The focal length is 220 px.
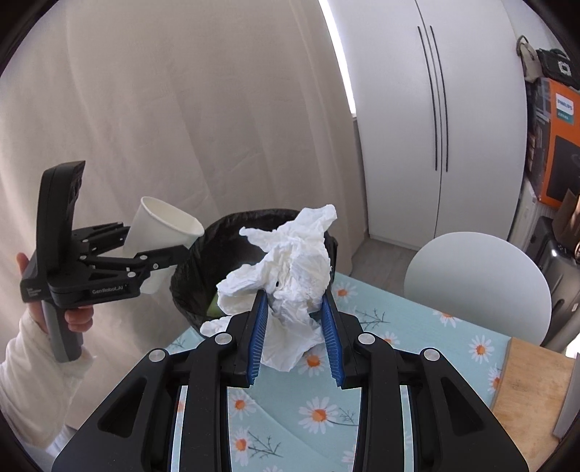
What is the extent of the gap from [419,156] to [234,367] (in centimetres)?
129.0

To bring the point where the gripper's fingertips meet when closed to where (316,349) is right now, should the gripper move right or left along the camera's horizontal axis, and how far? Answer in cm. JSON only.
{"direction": "right", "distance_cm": 4.4}

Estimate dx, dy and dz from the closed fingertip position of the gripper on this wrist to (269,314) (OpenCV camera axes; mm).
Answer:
(-12, 6, -6)

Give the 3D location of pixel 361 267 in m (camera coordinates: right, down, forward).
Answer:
(0.483, 0.171, 1.426)

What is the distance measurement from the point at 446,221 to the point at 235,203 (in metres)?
1.173

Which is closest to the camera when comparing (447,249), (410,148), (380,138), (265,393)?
(265,393)

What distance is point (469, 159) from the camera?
0.795m

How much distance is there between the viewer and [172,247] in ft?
0.653

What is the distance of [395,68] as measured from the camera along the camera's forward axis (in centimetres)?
77.4

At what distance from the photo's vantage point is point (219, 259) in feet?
1.427

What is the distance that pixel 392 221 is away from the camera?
1391 mm

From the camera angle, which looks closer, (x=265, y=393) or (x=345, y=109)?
(x=265, y=393)

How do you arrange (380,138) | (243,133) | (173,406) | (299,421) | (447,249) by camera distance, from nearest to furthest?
1. (173,406)
2. (299,421)
3. (447,249)
4. (243,133)
5. (380,138)

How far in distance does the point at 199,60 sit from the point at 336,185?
2.840 feet

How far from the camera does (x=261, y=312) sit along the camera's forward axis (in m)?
0.103

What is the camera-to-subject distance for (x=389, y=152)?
3.679ft

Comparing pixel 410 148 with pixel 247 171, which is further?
pixel 410 148

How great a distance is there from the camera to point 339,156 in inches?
42.33

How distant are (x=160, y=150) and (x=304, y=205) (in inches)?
25.07

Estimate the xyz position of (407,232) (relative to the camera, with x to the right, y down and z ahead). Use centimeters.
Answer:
(79.5, -5.8, 134.7)

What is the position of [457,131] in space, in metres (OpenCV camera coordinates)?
(0.827, -0.542, 0.764)

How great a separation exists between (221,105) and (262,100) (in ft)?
0.548

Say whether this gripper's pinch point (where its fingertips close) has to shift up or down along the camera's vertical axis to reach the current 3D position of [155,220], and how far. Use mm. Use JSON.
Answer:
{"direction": "up", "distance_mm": 58}

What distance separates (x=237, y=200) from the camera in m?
0.721

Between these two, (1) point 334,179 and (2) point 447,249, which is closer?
(2) point 447,249

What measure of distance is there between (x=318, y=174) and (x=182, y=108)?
65.4 cm

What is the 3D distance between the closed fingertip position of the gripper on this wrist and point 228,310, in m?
0.040
